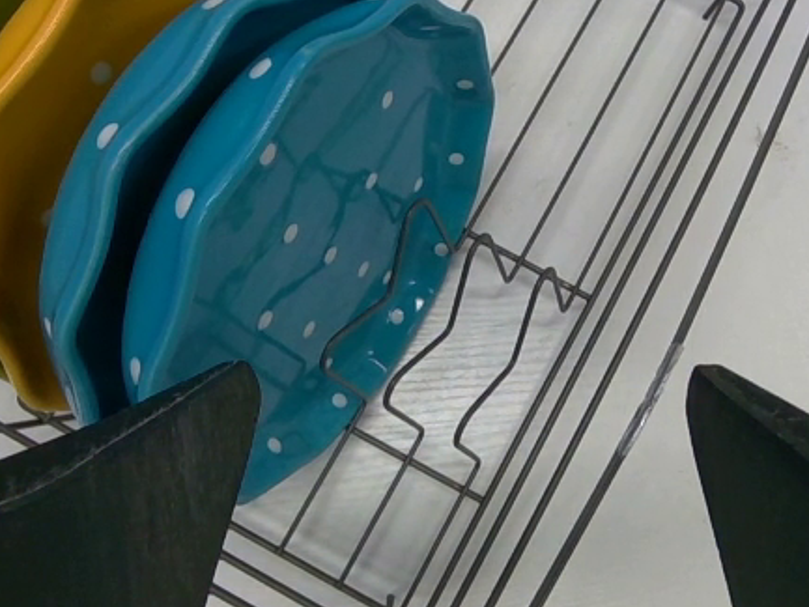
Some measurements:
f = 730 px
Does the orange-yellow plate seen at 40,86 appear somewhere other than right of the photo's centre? yes
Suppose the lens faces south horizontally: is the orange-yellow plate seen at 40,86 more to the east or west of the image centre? east
